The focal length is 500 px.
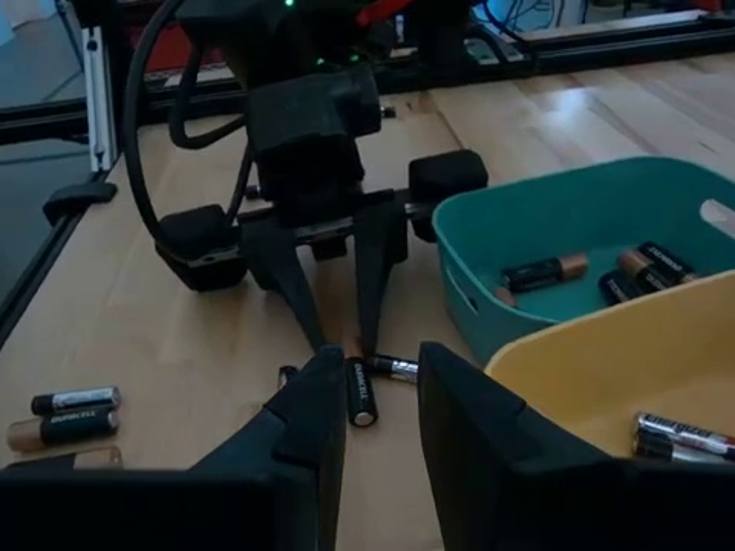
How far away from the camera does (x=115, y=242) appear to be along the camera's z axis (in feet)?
1.207

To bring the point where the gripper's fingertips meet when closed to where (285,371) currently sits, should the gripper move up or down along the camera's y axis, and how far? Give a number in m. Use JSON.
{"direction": "down", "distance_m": 0.031}

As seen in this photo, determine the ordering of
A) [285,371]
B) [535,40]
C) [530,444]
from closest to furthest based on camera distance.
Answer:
1. [530,444]
2. [285,371]
3. [535,40]

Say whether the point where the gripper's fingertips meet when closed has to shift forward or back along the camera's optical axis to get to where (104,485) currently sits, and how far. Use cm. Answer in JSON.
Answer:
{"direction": "back", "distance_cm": 7.5}

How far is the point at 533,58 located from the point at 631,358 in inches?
17.37

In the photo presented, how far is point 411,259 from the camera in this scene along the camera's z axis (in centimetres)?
33.0

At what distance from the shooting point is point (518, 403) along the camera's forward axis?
78mm

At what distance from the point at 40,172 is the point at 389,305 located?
116.06 inches

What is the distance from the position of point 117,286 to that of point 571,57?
1.757 feet

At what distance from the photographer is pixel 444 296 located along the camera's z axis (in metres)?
0.284

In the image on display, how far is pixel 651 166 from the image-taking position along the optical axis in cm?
30.1

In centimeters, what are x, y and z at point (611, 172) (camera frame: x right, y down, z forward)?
(14.2, -6.0, 30.4)

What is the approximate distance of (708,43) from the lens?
1.941 feet

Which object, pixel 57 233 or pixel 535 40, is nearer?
pixel 57 233

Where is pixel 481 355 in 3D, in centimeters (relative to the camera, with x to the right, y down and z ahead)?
(5.6, 4.0, 25.4)

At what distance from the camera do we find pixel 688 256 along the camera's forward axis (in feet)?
0.960

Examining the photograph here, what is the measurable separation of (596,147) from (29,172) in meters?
2.991

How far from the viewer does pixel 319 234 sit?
280mm

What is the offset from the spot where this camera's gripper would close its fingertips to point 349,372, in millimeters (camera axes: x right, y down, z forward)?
(-10, 29, 137)

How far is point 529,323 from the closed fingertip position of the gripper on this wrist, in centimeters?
11.8

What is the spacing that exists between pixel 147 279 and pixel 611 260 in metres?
0.297

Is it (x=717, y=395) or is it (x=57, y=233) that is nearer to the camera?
(x=717, y=395)

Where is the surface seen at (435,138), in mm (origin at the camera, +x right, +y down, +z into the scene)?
(62, -127, 471)

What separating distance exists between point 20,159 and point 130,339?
314.4 centimetres

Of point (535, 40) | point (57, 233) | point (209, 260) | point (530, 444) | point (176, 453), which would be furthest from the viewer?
point (535, 40)

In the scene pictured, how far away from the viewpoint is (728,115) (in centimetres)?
46.7

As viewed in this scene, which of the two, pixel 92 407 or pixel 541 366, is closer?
pixel 541 366
